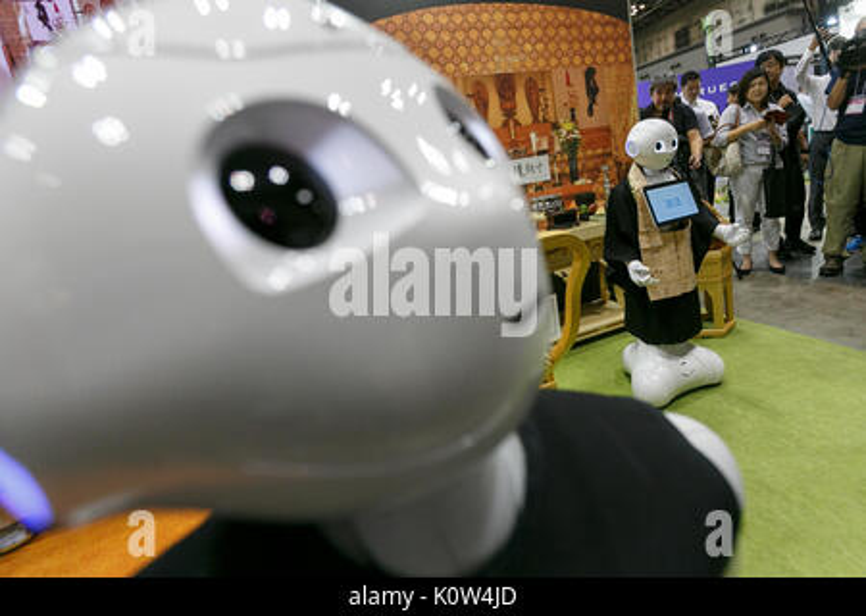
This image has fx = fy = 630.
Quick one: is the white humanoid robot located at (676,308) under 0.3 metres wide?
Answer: No
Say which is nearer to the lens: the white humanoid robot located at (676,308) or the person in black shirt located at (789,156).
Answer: white humanoid robot
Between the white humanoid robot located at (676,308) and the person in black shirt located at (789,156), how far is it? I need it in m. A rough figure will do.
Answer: 2.6
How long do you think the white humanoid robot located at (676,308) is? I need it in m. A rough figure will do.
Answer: 1.2
